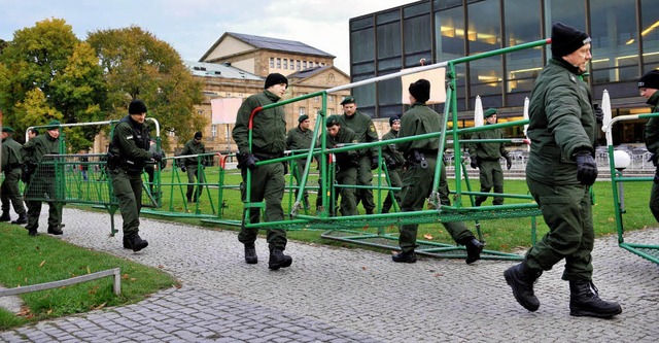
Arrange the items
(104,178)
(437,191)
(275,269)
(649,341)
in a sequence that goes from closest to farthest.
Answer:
(649,341)
(437,191)
(275,269)
(104,178)

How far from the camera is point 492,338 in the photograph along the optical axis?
4.20 meters

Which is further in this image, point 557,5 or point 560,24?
point 557,5

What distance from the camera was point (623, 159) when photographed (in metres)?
6.81

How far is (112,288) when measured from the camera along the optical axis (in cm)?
570

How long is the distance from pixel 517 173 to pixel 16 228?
66.3 ft

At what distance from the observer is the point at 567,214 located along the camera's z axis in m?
4.47

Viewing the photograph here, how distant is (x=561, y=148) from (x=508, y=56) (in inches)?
1368

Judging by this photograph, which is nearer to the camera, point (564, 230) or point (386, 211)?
point (564, 230)

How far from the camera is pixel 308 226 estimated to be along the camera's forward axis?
6355 mm

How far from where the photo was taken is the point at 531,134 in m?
4.76

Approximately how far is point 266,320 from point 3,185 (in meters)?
9.65

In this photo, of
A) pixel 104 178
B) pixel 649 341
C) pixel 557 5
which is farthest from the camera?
pixel 557 5

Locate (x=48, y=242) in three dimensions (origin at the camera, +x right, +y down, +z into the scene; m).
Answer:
(-4.30, 1.09, 9.49)

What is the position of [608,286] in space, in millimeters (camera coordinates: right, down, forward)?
(2503, 1037, 5566)

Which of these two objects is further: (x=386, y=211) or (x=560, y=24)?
(x=386, y=211)

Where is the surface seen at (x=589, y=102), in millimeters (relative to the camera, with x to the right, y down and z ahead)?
(1974, -524, 4703)

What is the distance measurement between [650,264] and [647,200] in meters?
7.82

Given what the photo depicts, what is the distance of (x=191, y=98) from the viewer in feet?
189

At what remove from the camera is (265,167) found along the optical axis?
7121mm

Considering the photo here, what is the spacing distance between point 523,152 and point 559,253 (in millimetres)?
23871

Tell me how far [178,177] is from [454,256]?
8.39 meters

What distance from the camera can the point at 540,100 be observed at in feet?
15.4
